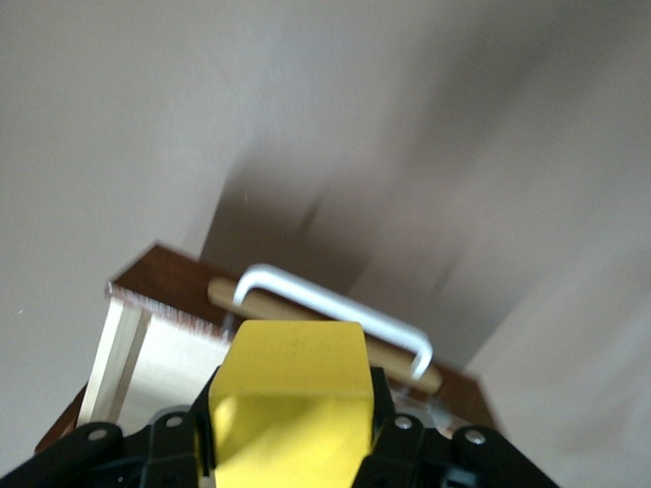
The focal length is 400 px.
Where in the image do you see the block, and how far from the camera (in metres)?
(293, 403), 0.125 metres

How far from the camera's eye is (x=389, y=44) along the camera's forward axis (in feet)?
1.143

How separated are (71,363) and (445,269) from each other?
0.520 metres

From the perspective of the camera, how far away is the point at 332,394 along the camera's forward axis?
0.411 feet

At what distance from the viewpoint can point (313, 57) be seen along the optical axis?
1.171 ft

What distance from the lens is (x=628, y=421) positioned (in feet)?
1.725

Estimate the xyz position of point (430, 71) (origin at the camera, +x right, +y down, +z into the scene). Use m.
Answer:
(0.093, -0.158, 0.356)

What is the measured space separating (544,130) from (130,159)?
1.363 feet

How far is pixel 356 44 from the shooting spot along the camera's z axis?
0.350m

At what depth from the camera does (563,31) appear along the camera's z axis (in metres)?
0.335

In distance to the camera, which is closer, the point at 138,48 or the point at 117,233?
the point at 138,48

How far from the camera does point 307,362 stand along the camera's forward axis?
141 millimetres

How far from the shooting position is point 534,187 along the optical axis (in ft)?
1.300

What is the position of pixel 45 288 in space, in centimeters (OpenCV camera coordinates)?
(-35.7, 5.4, 49.2)

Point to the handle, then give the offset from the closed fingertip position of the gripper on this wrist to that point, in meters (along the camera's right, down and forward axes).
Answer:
(336, 305), offset (0.017, -0.013, 0.144)

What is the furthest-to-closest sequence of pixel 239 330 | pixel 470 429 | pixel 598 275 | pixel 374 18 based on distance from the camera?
pixel 598 275 > pixel 374 18 > pixel 239 330 > pixel 470 429

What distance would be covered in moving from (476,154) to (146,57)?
328mm

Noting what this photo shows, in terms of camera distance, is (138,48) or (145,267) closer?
(145,267)

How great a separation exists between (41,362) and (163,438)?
22.89 inches
